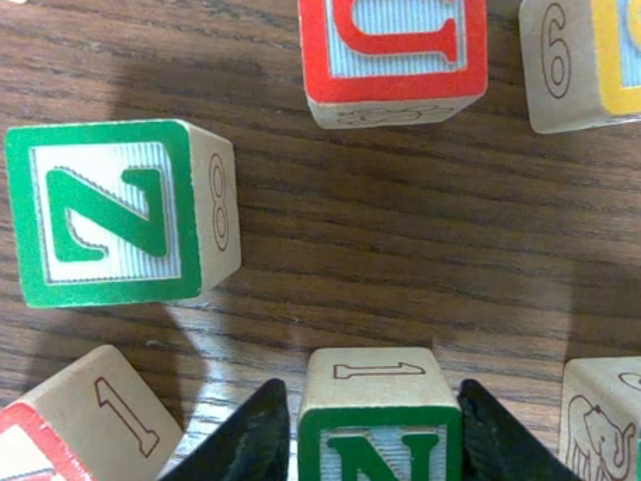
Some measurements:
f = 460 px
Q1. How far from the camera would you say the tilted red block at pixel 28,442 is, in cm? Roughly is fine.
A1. I'd estimate 8 cm.

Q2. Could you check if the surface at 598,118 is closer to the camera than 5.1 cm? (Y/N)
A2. N

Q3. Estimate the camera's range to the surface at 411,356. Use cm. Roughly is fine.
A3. Approximately 10 cm.

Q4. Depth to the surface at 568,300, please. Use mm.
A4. I'd say 105 mm.

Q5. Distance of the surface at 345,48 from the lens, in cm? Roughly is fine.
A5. Close to 7 cm.

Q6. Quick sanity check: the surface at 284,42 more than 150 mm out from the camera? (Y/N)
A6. N

